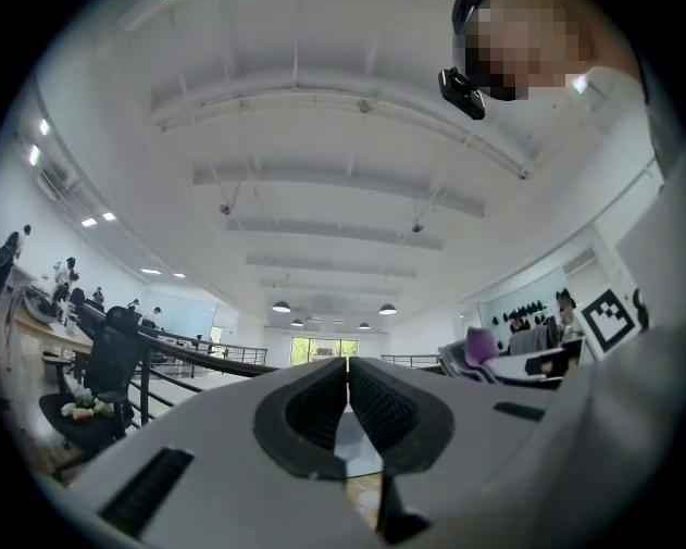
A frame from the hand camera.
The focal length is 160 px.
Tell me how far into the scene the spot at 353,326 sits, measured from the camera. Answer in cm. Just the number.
678.7

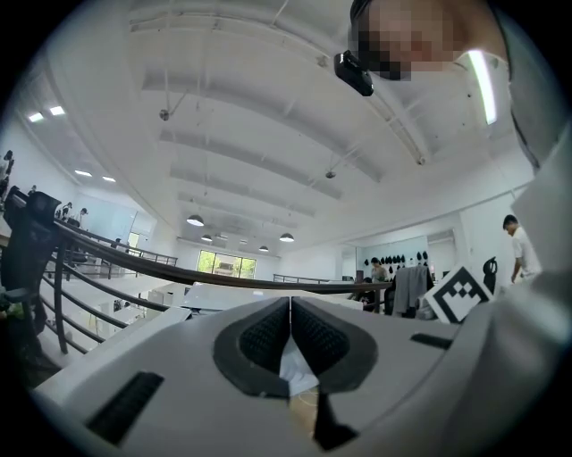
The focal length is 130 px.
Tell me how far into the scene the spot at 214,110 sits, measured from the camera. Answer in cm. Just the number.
196.6

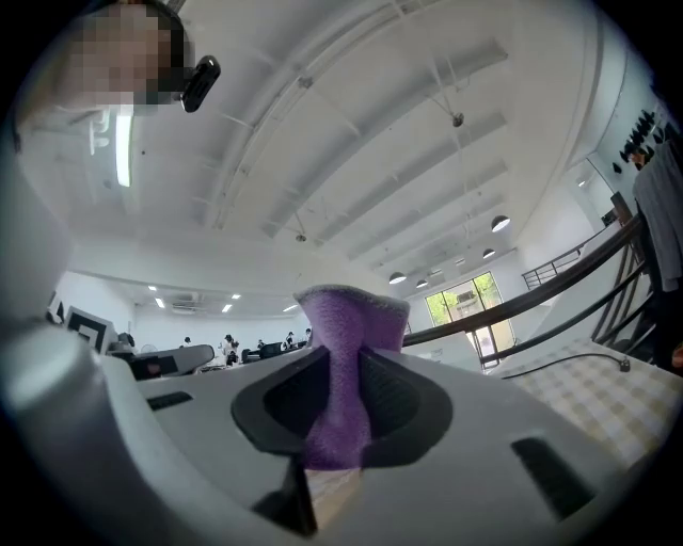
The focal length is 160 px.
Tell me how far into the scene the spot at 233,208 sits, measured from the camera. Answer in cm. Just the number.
249.6

